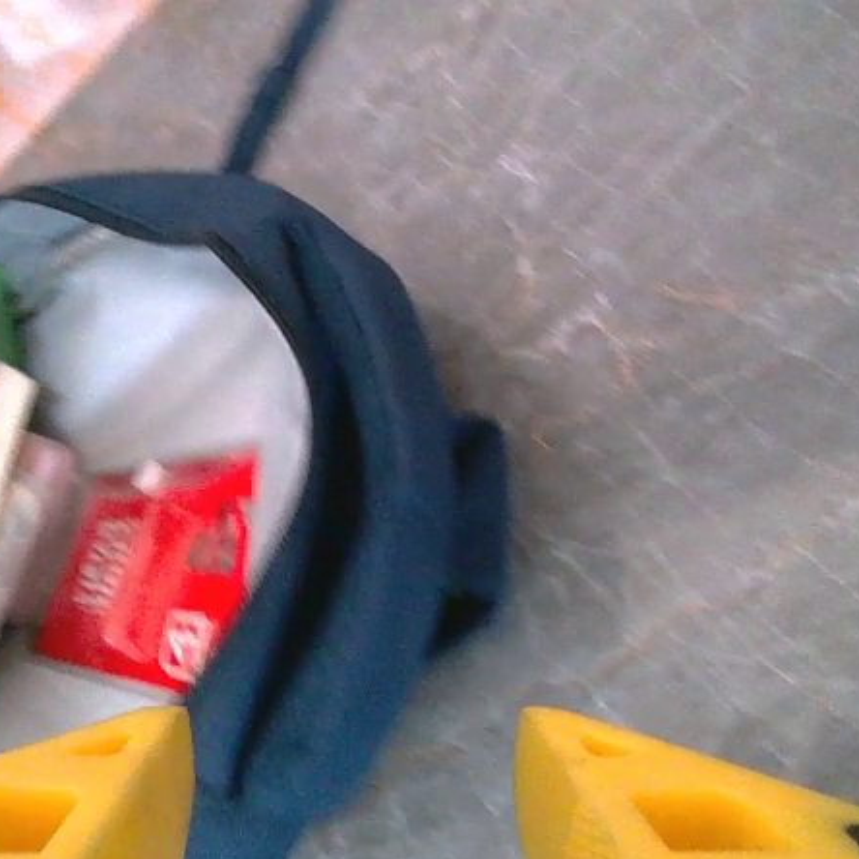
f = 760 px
**If you were moving the dark backpack strap near x=269, y=101 instead, would you move it left or right, as the camera sees it, to put it dead centre?**
Right.

**When listing objects in order starting from the image's right edge, does the dark backpack strap near x=269, y=101 come after or before the gripper?**
After.

